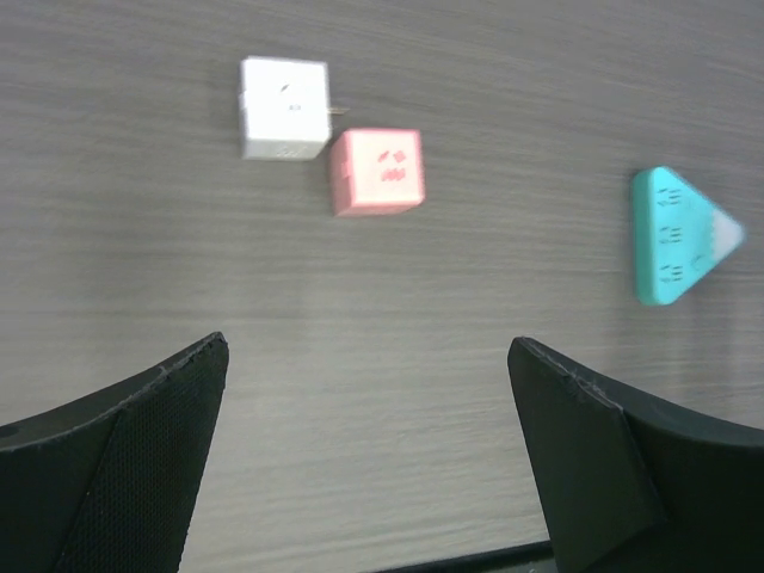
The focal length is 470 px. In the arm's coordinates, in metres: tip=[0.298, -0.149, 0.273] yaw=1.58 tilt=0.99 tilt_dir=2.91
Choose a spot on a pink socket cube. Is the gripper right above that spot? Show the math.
Pink socket cube: at (377, 173)
Going straight down, the gripper lands at: (268, 330)
Offset right in the picture ≈ 0.074 m
Offset up in the picture ≈ 0.122 m
Picture right, in the arm's axes = (cos(yaw), sin(yaw)) = (cos(1.58), sin(1.58)) = (-0.009, 1.000)
Picture up, in the arm's axes = (-sin(yaw), cos(yaw)) = (-1.000, -0.009)
Move = offset right × picture right + offset up × picture up = 0.074 × (-0.009, 1.000) + 0.122 × (-1.000, -0.009) = (-0.123, 0.073) m
New position = tip + move = (0.298, -0.149) + (-0.123, 0.073) = (0.175, -0.076) m
Length of the move = √((-0.123)² + 0.073²) = 0.143 m
Lined up (within 0.02 m)? 0.143 ≥ 0.02, so no
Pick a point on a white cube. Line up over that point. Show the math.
White cube: at (284, 92)
Going straight down, the gripper lands at: (268, 330)
Offset right in the picture ≈ 0.001 m
Offset up in the picture ≈ 0.176 m
Picture right, in the arm's axes = (cos(yaw), sin(yaw)) = (cos(1.58), sin(1.58)) = (-0.009, 1.000)
Picture up, in the arm's axes = (-sin(yaw), cos(yaw)) = (-1.000, -0.009)
Move = offset right × picture right + offset up × picture up = 0.001 × (-0.009, 1.000) + 0.176 × (-1.000, -0.009) = (-0.176, -0.001) m
New position = tip + move = (0.298, -0.149) + (-0.176, -0.001) = (0.122, -0.150) m
Length of the move = √((-0.176)² + (-0.001)²) = 0.176 m
Lined up before moving (within 0.02 m)? 0.176 ≥ 0.02, so no
